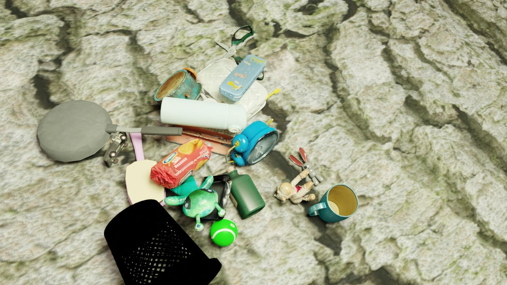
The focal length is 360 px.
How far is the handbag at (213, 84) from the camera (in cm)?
103.0
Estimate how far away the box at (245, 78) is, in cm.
99.6
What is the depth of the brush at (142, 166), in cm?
90.4
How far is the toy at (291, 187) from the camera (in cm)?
95.1
